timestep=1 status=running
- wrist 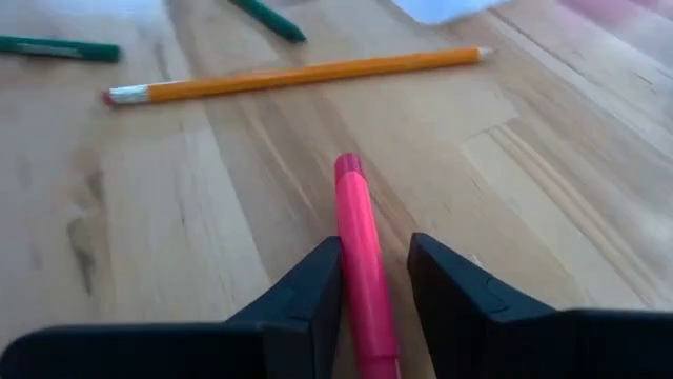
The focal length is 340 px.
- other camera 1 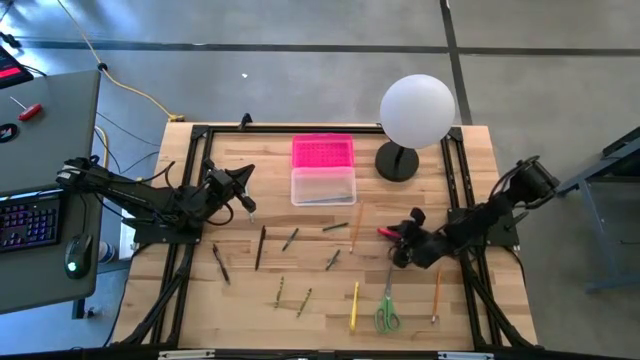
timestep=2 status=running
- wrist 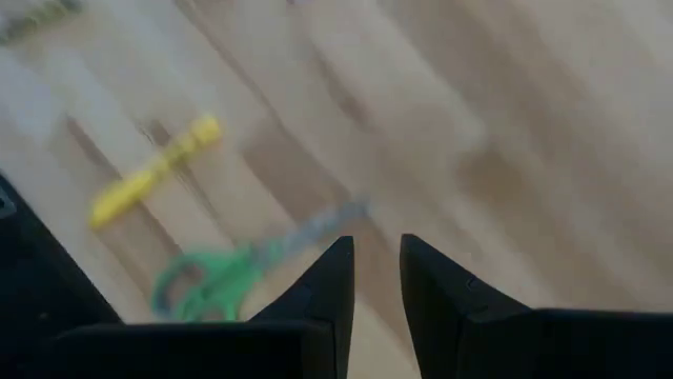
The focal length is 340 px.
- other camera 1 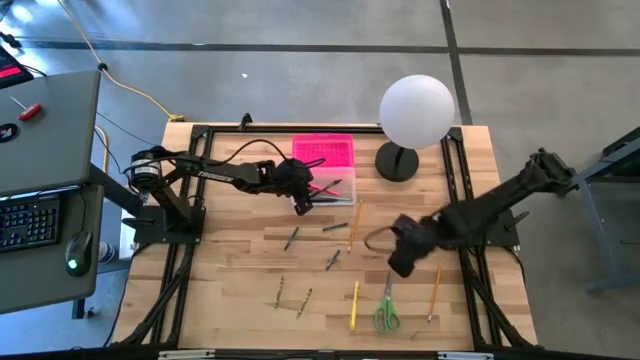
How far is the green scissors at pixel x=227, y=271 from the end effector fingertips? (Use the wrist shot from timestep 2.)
Approximately 181 millimetres.
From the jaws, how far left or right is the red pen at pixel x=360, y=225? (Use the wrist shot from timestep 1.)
My estimate is 6 millimetres left.
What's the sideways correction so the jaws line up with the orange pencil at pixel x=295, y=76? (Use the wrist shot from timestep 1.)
About 30 millimetres left, I think.
